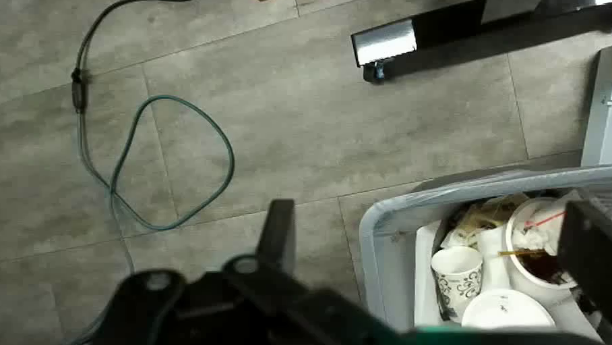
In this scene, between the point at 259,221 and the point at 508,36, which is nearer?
the point at 508,36

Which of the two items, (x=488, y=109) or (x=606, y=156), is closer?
(x=606, y=156)

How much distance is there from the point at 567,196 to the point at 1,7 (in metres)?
1.56

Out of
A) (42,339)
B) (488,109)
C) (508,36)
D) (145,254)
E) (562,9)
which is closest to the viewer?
(562,9)

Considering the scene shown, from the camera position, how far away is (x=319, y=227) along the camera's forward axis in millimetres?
1263

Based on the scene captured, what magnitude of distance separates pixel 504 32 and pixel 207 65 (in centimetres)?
73.4

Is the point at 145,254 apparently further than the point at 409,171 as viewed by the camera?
Yes

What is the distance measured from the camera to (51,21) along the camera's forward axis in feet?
4.69

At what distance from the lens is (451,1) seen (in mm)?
1106

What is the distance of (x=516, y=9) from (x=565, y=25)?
26.3cm

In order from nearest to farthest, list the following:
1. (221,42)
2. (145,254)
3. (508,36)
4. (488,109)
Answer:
(508,36), (488,109), (221,42), (145,254)

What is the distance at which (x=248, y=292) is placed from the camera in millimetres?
106

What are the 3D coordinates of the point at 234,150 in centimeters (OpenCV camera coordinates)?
(-18.7, -5.8, 130.9)

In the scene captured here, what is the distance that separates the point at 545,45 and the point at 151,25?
983 mm

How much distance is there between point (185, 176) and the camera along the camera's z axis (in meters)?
1.36

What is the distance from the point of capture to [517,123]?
109.8cm

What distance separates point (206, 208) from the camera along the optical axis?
4.419 ft

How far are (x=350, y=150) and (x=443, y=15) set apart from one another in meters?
0.38

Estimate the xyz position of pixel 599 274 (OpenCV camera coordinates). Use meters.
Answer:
(0.081, 0.028, 0.133)

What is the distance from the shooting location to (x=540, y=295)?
804mm

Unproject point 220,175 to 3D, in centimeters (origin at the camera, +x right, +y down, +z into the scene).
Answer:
(-22.5, 0.7, 132.7)

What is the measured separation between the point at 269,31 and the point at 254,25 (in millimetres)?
45

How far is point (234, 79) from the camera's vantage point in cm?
128.9
